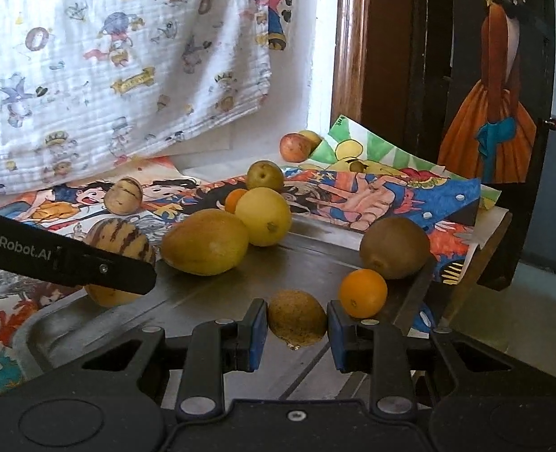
camera to pixel (397, 185) distance pls
(1) 42.7 centimetres (2) 64.5 centimetres (3) 97.4 centimetres
Answer: 1
camera to pixel (120, 135) distance pls
(1) 45.7 centimetres (2) 92.2 centimetres
Answer: 1
camera to pixel (516, 291) distance pls
(1) 65.8 centimetres (2) 259.5 centimetres (3) 130.6 centimetres (4) 33.1 centimetres
Answer: 3
camera to pixel (281, 140) distance pls
(1) 145.8 centimetres (2) 67.8 centimetres (3) 313.6 centimetres
Answer: 2
camera to pixel (218, 170) distance pls
(1) 59.0 centimetres (2) 34.5 centimetres (3) 101.0 centimetres
Answer: 1
camera to pixel (133, 289) distance pls
(1) 15.7 centimetres (2) 7.9 centimetres
Answer: 1
what depth is pixel (466, 273) at
(1) 56.2 centimetres (2) 29.0 centimetres
Answer: 2
